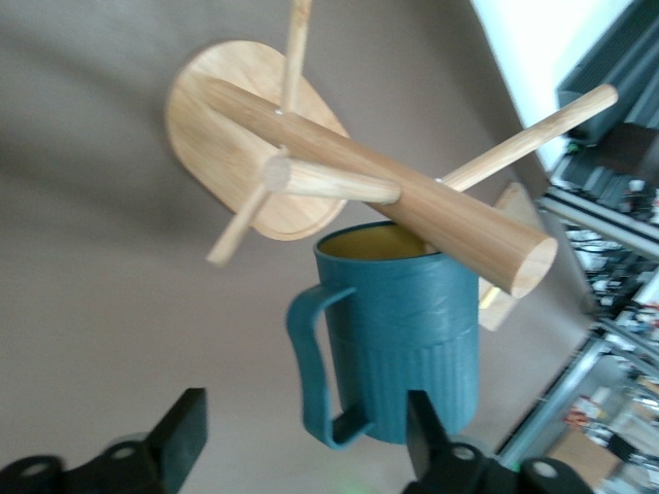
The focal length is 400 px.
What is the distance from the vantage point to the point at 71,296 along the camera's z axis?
0.336 metres

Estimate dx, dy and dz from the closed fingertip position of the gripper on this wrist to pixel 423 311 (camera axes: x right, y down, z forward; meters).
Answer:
(0.049, -0.037, 0.004)

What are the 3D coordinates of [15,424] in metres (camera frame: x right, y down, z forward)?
(-0.290, 0.158, 0.363)

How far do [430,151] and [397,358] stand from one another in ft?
1.284

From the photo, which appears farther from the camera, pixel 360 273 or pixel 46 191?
pixel 46 191

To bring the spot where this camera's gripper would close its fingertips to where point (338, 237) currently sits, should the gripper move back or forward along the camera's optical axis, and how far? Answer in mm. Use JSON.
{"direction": "forward", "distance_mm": 41}

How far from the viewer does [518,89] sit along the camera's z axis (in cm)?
55.4

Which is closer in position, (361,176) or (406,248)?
(361,176)

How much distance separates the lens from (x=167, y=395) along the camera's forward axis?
0.452 meters

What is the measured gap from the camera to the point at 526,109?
58.9 cm

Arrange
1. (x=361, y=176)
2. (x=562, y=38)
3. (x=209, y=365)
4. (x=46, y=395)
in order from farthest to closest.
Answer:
(x=562, y=38) → (x=209, y=365) → (x=46, y=395) → (x=361, y=176)

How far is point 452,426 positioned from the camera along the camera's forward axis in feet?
0.629

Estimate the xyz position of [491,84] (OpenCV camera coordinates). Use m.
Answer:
(0.207, -0.217, 0.515)

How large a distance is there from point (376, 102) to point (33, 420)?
0.458m

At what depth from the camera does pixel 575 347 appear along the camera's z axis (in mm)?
1563

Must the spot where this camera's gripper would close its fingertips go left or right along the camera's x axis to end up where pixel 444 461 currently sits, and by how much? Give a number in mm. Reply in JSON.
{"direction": "right", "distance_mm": 40}

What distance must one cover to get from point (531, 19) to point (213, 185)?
17.74 inches

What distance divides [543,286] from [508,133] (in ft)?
1.857

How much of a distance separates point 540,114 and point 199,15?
0.533 m

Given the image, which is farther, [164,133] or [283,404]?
[283,404]

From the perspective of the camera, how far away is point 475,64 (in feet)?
1.576

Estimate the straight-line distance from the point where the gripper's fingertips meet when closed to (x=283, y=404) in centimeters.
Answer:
46.8

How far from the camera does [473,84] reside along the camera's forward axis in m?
0.496

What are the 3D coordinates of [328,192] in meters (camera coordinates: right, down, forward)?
(-0.001, -0.020, 0.140)

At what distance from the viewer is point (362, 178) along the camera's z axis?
15.0 cm

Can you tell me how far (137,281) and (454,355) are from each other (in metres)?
0.299

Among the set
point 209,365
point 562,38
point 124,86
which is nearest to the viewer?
point 124,86
